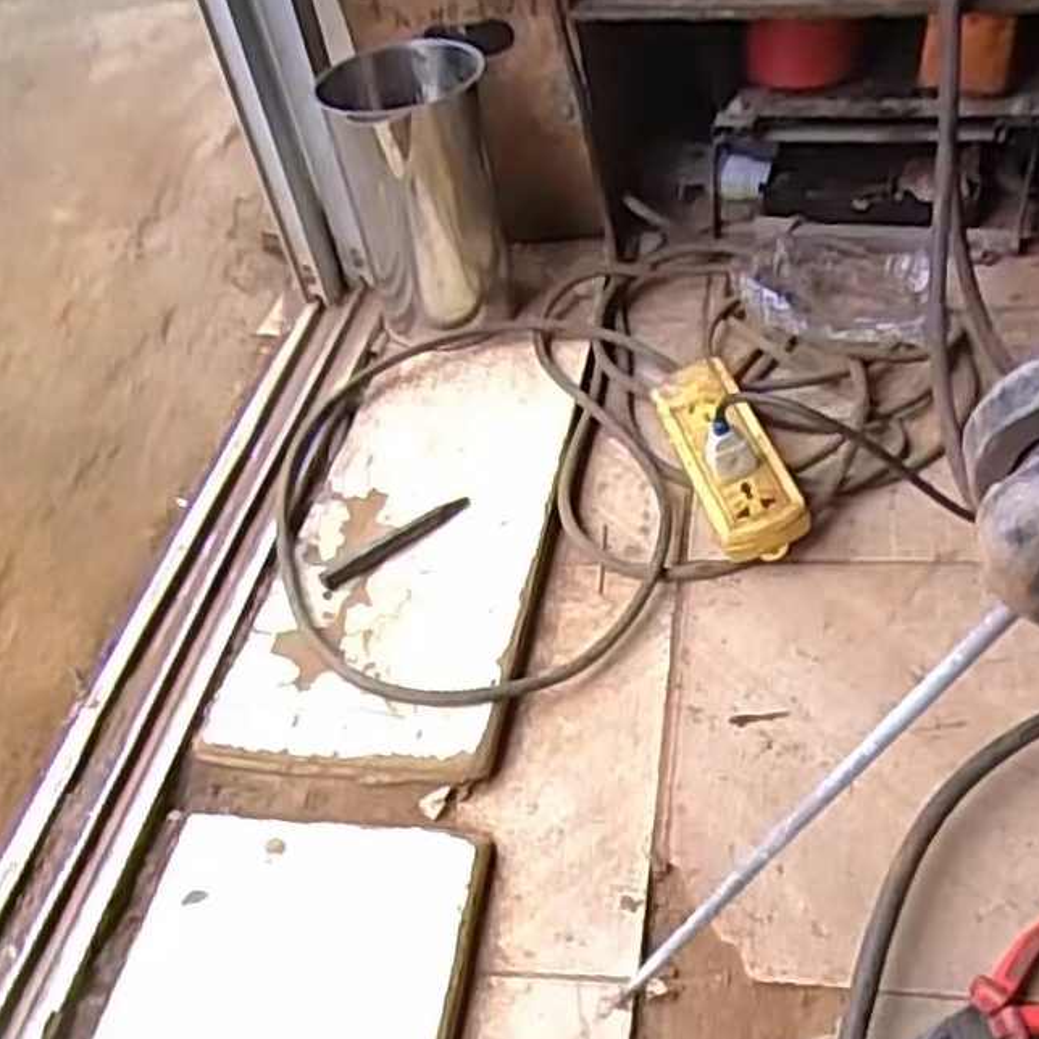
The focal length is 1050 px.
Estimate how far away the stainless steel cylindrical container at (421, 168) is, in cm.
85.0
